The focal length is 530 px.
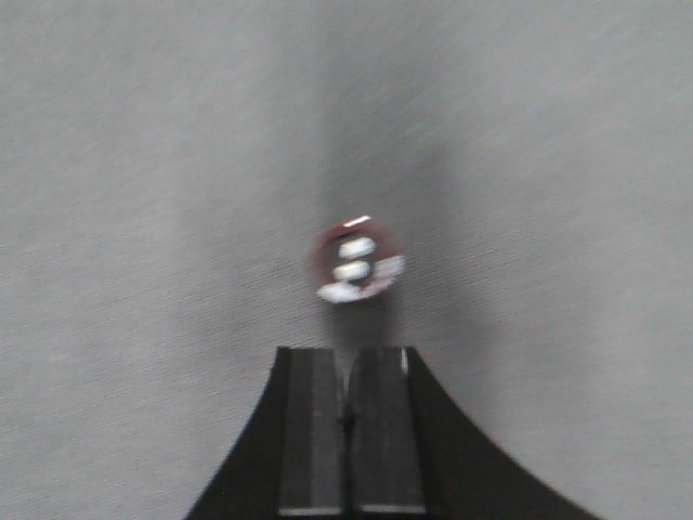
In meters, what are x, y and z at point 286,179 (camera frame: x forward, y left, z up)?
(0.231, 0.025, 0.027)

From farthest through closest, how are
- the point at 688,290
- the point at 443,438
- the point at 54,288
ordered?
the point at 54,288
the point at 688,290
the point at 443,438

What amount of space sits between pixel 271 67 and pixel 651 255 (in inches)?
6.82

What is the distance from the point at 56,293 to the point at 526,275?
0.198 metres

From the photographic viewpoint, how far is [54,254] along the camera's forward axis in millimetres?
236

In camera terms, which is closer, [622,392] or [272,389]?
[272,389]

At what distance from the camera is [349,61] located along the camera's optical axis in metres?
0.234

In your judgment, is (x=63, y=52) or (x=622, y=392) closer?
(x=622, y=392)

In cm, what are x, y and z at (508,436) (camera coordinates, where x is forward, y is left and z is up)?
(20.8, -6.4, -7.5)

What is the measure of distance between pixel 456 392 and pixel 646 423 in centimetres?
7.0

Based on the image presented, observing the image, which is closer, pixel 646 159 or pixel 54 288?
pixel 646 159

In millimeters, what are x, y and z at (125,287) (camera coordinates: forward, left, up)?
(232, 94, -20)

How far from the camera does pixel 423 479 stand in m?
0.078

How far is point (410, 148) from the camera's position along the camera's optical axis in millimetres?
230

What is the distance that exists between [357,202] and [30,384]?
16.0 centimetres

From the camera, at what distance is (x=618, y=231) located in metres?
0.209

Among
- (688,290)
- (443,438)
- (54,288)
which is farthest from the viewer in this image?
(54,288)

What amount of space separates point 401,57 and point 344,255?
9.3 cm

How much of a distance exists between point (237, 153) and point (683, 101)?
0.185 metres

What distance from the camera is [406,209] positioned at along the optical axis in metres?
0.226

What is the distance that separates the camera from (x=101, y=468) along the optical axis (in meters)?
0.225

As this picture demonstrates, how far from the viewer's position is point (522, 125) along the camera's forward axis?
225 millimetres

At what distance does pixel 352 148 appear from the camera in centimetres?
23.1
